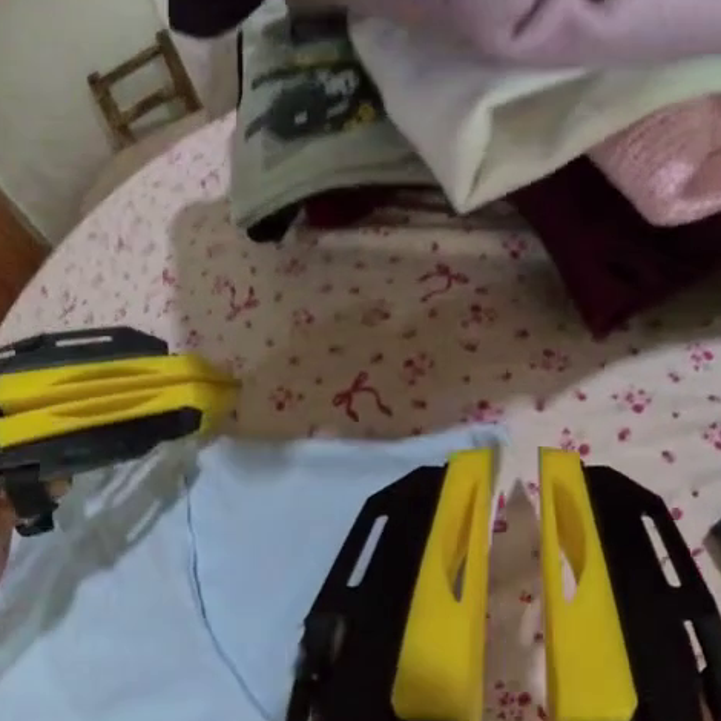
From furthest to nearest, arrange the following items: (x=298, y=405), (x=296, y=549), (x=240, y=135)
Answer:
(x=240, y=135)
(x=298, y=405)
(x=296, y=549)

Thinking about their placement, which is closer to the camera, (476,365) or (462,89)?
(462,89)

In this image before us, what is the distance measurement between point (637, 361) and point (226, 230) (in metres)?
0.338

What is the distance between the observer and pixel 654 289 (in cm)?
16.1

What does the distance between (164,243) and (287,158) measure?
19.5 cm

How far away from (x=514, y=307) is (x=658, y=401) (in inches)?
3.91

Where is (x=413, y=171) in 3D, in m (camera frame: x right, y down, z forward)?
(0.026, -0.119, 0.264)

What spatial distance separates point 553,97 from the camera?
122mm

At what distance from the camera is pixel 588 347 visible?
215 millimetres

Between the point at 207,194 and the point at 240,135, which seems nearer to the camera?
the point at 240,135

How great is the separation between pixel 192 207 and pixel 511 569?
0.428 meters

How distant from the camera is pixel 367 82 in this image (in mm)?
261

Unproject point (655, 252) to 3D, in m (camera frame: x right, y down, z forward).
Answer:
(0.119, -0.053, 0.153)

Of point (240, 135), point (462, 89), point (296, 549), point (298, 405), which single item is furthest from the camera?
point (240, 135)

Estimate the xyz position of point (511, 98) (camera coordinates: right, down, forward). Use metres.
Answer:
(0.040, -0.084, 0.120)

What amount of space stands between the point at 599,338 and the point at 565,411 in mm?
52

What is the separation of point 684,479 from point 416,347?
16.3 centimetres

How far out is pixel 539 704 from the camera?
131 mm

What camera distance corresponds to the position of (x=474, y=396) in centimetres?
22.0

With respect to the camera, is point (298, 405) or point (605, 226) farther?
point (298, 405)

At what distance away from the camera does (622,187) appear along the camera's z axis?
0.133 m

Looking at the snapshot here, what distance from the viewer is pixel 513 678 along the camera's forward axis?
14.2cm

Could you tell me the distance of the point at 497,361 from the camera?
22.7 cm
